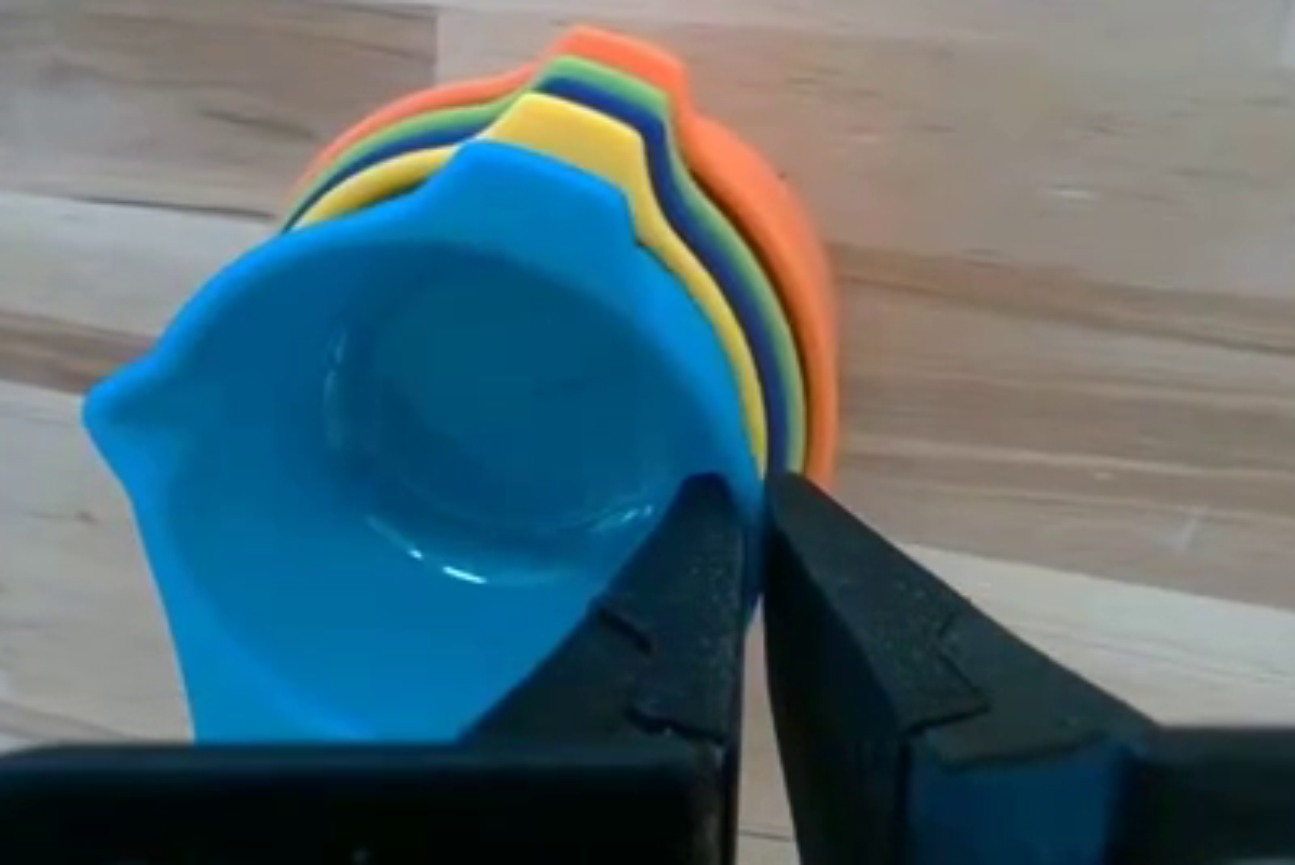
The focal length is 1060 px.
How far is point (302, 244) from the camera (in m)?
0.105
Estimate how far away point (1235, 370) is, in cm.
17.1
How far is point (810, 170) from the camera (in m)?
0.180
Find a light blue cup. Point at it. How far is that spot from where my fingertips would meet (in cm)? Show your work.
Where the fingertips would meet: pixel (759, 523), depth ≈ 10.9 cm
Light blue cup: pixel (409, 429), depth ≈ 13.6 cm
Ahead = object depth − fingertip depth = 13.6 − 10.9 = 2.7 cm
Right of the fingertips ≈ -4.3 cm
Down from the fingertips ≈ -0.8 cm
Distance = √(ahead² + right² + down²) = √(2.7² + (-4.3)² + (-0.8)²) = 5.1 cm
